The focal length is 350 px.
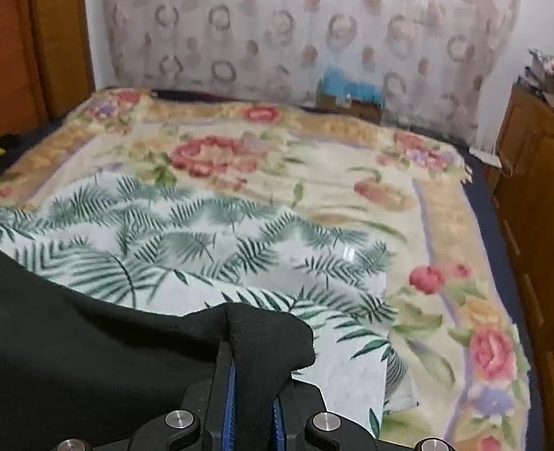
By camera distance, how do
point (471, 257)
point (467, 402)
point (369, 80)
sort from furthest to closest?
1. point (369, 80)
2. point (471, 257)
3. point (467, 402)

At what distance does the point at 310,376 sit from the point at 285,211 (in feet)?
1.869

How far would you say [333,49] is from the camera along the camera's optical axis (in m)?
1.645

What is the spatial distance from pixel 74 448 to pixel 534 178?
1710 mm

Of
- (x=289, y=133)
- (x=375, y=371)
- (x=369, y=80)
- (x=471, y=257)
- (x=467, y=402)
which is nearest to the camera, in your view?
(x=375, y=371)

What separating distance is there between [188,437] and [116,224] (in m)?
0.629

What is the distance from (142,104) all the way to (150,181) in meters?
0.544

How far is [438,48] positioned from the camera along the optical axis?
4.825 feet

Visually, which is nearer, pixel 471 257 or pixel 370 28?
pixel 471 257

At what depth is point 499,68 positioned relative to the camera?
4.760ft

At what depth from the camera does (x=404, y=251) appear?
0.698m

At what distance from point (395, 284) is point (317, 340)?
44.8 cm

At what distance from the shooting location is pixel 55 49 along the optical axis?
1.493 meters

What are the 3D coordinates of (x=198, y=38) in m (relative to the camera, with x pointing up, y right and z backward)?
(1.044, -0.409, -1.728)

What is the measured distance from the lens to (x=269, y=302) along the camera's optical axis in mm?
240

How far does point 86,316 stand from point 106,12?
2220mm

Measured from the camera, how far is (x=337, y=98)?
1622 mm

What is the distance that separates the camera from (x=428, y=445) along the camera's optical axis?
6.2 centimetres

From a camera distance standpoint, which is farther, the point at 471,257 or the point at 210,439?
the point at 471,257

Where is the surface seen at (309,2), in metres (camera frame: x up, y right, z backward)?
(1.124, 0.183, -1.523)

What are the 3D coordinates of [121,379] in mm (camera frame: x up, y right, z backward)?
(-70, -71, -141)

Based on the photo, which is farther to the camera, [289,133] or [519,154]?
[519,154]

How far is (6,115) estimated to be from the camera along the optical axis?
0.918 meters
